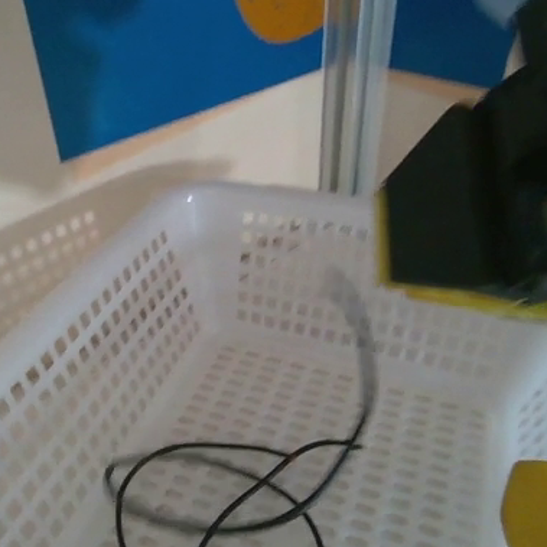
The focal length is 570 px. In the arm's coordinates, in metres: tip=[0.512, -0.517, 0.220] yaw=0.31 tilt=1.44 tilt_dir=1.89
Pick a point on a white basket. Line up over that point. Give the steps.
White basket: pixel (197, 329)
Where the gripper would land: below the image
Gap right in the image ≈ -0.026 m
Gap up in the image ≈ 0.244 m
Image right, in the arm's axes = (cos(yaw), sin(yaw)) = (cos(0.31), sin(0.31)) = (0.952, 0.305)
Image up, in the arm's axes = (-sin(yaw), cos(yaw)) = (-0.305, 0.952)
Move = gap right × image right + gap up × image up = -0.026 × (0.952, 0.305) + 0.244 × (-0.305, 0.952) = (-0.099, 0.224) m
Goal = tip + move = (0.512, -0.517) + (-0.099, 0.224) = (0.413, -0.293) m
Length of the move = √((-0.099)² + 0.224²) = 0.245 m
Lined up before the move (within 0.02 m)? 0.245 ≥ 0.02, so no
